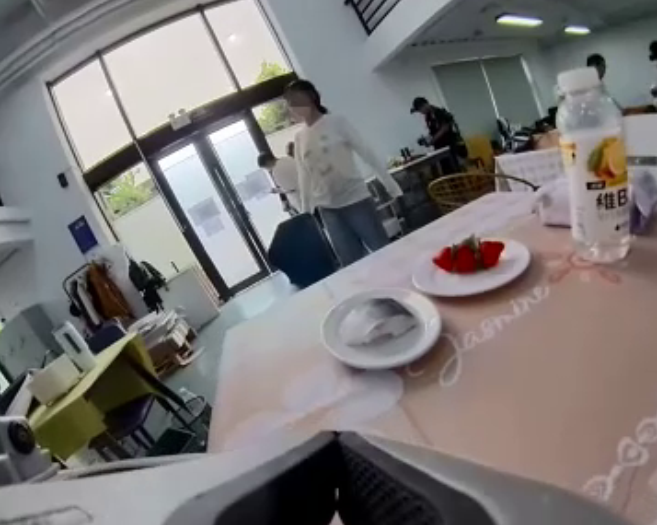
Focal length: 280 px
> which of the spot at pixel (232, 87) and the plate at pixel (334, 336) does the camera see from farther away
The spot at pixel (232, 87), I'd say.
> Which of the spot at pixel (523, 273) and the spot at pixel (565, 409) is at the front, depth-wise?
The nearer one is the spot at pixel (565, 409).
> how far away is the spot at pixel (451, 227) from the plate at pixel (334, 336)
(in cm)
Somewhere around 33.1 centimeters.
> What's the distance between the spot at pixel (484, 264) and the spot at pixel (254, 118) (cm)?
About 434.8 centimeters.
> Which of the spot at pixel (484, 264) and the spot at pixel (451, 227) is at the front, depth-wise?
The spot at pixel (484, 264) sits closer.
